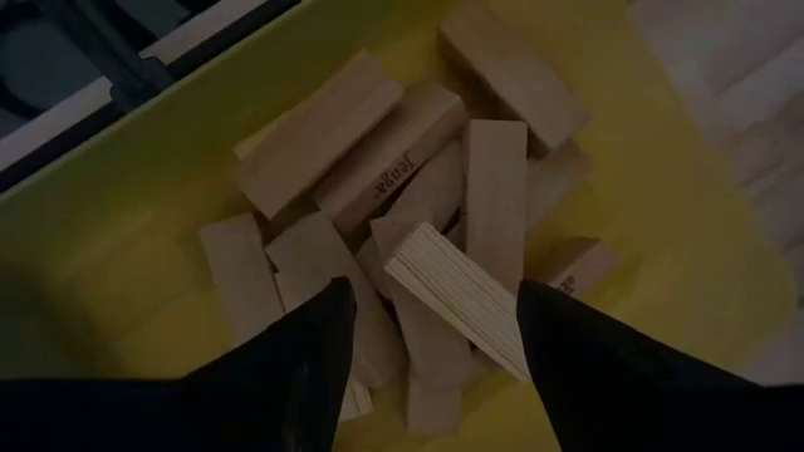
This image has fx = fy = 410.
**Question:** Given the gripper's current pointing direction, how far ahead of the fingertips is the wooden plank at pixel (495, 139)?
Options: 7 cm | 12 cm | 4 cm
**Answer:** 7 cm

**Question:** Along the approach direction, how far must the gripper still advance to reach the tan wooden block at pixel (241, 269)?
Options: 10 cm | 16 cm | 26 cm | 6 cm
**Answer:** 6 cm

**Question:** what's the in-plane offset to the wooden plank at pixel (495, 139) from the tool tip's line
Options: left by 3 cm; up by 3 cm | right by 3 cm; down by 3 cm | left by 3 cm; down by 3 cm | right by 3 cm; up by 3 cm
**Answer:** right by 3 cm; up by 3 cm

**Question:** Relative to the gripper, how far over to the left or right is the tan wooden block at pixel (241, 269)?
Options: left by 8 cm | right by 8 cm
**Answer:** left by 8 cm

